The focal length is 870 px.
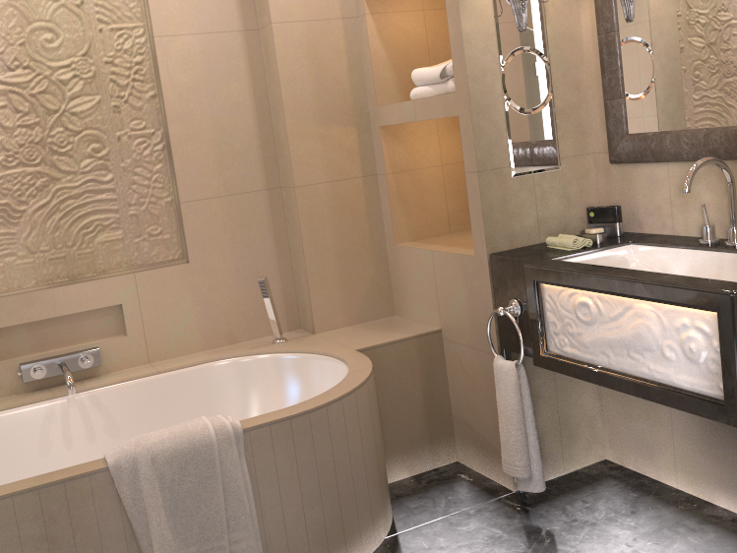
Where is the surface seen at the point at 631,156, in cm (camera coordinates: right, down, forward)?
(88, -40, 290)

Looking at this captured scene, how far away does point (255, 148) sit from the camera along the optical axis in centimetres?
352

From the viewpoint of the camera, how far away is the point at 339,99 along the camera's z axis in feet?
11.5

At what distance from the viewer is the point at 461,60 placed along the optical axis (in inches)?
113

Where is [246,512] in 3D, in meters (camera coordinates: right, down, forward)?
(-0.34, 0.65, 2.46)

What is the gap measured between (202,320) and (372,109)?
109 cm

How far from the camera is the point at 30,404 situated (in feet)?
10.2

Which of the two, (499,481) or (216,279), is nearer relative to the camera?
(499,481)

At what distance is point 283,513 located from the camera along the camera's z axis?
2568 mm

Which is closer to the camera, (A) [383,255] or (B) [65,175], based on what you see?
(B) [65,175]

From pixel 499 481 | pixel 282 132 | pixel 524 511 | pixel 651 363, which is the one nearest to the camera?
pixel 651 363

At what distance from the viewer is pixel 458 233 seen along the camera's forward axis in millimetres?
3673

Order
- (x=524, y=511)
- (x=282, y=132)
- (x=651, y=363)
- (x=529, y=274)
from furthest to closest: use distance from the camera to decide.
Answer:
(x=282, y=132), (x=524, y=511), (x=529, y=274), (x=651, y=363)

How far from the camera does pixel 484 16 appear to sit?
287 cm

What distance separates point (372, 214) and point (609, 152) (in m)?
1.03

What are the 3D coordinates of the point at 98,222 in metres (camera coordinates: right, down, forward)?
(-1.02, -0.20, 3.30)

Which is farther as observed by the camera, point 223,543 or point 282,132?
point 282,132

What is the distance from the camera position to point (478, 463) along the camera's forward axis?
3297 mm

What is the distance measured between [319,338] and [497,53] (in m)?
1.30

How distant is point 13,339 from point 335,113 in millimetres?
1494

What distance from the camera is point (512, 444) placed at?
285cm

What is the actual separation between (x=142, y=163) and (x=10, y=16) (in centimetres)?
70

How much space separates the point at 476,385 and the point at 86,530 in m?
1.46
